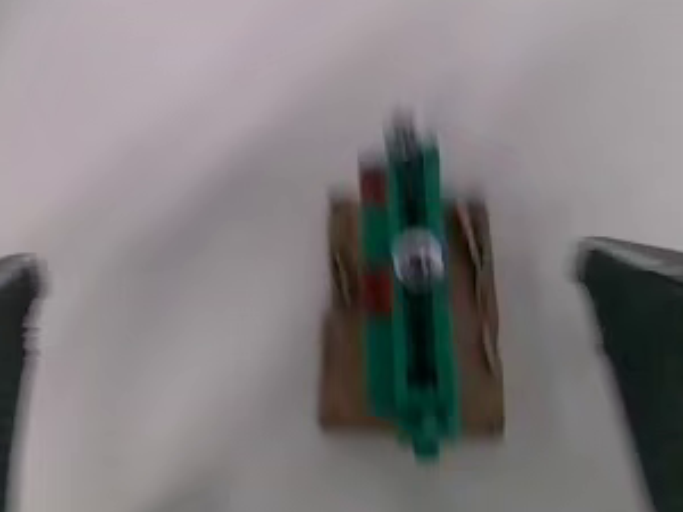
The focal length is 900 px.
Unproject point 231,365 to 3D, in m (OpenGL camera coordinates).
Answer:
(-0.018, -0.017, -0.140)

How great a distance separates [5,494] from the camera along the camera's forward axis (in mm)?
87

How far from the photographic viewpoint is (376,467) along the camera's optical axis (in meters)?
0.134

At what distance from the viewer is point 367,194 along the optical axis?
0.137 m

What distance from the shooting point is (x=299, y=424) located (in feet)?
0.447

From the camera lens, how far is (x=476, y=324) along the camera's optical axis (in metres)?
0.131

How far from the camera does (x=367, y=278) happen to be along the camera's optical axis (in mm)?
130

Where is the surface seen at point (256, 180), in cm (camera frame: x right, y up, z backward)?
(-1.5, 1.3, -15.5)

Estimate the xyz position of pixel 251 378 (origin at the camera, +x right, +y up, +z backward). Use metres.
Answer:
(-0.014, -0.019, -0.139)

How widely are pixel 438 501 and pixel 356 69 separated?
0.256 feet

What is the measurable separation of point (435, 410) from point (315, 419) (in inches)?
1.00

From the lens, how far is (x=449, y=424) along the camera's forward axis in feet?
0.387

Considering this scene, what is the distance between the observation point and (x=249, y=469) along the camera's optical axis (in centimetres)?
13.3

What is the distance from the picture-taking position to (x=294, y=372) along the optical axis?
0.140m
